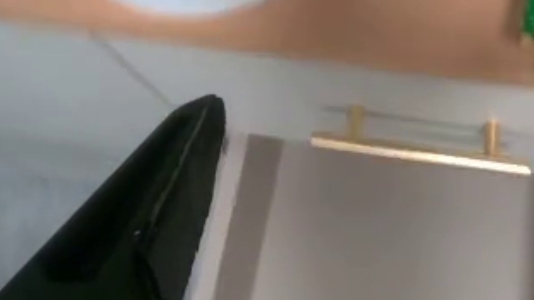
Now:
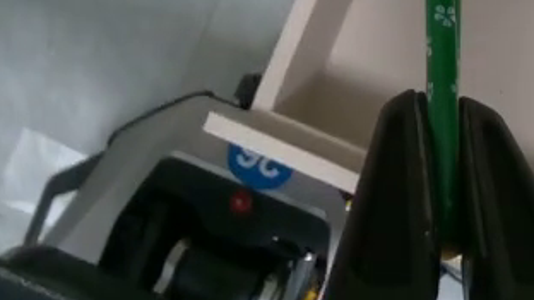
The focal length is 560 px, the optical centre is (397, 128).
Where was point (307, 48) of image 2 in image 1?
out of view
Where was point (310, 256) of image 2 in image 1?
out of view
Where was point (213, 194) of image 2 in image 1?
out of view
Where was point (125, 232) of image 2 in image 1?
out of view
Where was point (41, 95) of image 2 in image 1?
out of view
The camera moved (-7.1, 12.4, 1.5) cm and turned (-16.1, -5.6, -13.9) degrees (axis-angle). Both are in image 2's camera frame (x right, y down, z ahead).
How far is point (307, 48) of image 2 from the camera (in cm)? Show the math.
In image 1: out of view, so can't triangulate
Estimated depth ≈ 54.6 cm
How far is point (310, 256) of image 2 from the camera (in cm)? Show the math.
In image 1: out of view, so can't triangulate
Estimated depth ≈ 86.5 cm
